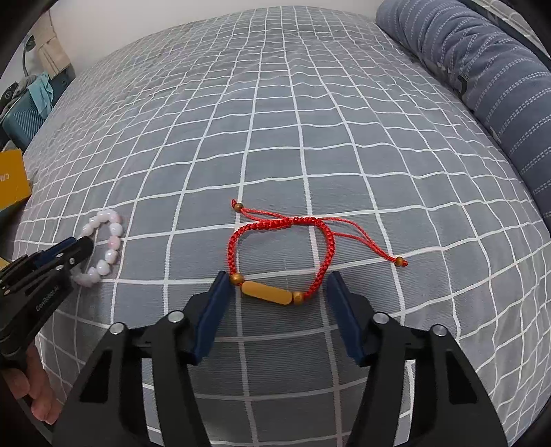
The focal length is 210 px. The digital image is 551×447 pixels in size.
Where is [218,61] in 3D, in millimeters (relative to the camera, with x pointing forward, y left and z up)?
(331, 130, 338)

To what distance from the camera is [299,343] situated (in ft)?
0.344

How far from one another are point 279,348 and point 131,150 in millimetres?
260

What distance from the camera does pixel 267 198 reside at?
15.3 cm

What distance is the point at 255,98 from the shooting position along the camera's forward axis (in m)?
0.237

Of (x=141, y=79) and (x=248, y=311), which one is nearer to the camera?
(x=248, y=311)

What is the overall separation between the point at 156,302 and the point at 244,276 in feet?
0.211

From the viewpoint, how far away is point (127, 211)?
15.3cm

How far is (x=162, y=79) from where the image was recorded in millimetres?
313

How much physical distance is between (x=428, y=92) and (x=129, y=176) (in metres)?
0.491

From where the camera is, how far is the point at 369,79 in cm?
27.3

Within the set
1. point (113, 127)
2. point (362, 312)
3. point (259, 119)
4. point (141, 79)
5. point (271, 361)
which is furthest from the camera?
point (141, 79)

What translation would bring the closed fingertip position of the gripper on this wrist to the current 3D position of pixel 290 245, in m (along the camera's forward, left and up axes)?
(0.004, -0.005, 0.023)

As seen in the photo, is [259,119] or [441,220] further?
[259,119]

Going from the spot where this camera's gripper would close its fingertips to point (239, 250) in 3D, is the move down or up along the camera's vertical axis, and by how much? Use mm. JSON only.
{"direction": "up", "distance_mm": 20}

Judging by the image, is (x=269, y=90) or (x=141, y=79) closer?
(x=269, y=90)

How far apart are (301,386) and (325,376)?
14mm

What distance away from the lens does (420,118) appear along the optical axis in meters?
0.217

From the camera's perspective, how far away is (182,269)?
127mm

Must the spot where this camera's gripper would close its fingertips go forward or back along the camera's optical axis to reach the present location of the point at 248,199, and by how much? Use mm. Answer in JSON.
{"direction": "forward", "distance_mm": 23}

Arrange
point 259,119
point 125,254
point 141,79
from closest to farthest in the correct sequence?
point 125,254
point 259,119
point 141,79

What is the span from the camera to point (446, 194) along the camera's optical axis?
0.149 meters

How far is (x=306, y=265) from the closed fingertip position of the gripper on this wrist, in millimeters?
18

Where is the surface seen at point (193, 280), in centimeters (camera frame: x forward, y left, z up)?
(12.3, 5.6, -3.6)

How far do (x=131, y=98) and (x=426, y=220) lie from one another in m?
0.512

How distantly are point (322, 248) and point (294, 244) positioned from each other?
0.018m

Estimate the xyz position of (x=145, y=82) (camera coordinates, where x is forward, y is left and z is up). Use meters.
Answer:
(0.325, 0.307, 0.322)
